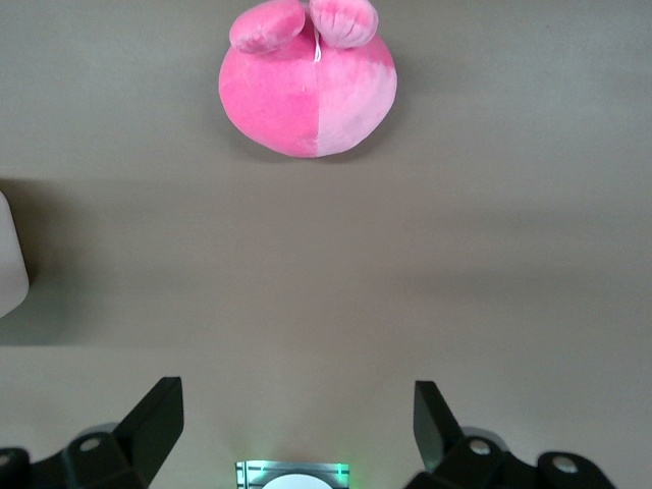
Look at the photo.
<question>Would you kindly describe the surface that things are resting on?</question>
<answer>A plain, smooth greyish surface</answer>
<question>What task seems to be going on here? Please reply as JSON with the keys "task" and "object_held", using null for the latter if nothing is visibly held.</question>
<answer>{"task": "possibly approaching a soft item to pick it up", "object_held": null}</answer>
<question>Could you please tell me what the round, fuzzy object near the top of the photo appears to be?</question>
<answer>It appears to be a pink plush toy.</answer>
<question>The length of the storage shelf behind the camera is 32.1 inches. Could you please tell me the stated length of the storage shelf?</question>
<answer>32.1 inches</answer>
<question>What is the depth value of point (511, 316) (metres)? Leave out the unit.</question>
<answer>0.581</answer>
